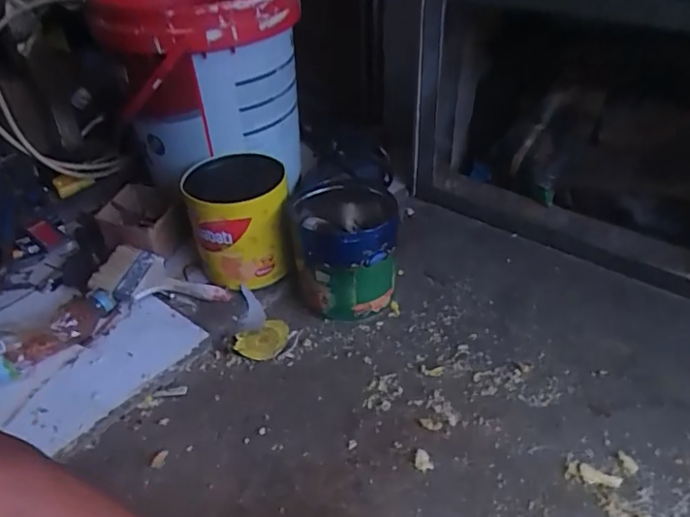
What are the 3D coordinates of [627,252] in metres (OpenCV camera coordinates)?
(0.427, -0.010, 0.822)

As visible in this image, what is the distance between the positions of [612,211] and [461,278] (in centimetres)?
28.4

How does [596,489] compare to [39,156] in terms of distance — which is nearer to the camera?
[596,489]

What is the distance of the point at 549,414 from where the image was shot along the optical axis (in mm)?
645

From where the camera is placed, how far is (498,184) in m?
0.95

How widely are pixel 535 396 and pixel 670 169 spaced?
1.443 ft

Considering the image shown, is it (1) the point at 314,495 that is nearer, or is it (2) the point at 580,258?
(1) the point at 314,495

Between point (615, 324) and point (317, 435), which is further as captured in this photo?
point (615, 324)

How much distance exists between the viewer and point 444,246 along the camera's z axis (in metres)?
0.88

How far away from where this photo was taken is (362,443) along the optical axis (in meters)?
0.62

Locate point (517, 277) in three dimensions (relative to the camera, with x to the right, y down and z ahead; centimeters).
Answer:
(26.4, 2.9, 82.9)

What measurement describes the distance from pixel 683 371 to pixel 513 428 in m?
0.25

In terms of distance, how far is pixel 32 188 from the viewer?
0.98 meters

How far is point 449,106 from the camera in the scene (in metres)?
0.87

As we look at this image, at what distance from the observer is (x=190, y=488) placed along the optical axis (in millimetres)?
596

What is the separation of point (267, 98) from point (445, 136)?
0.34 meters

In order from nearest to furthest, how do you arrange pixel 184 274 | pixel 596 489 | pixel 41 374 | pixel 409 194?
pixel 596 489, pixel 41 374, pixel 184 274, pixel 409 194

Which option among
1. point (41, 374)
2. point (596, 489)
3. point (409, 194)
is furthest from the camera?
point (409, 194)

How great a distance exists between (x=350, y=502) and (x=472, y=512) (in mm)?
126

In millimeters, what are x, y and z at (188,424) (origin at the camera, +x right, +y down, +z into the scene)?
(-188, 200, 653)

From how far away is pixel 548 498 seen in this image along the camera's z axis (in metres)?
0.57

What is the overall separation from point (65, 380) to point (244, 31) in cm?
49.8

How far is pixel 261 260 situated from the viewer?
78.0cm
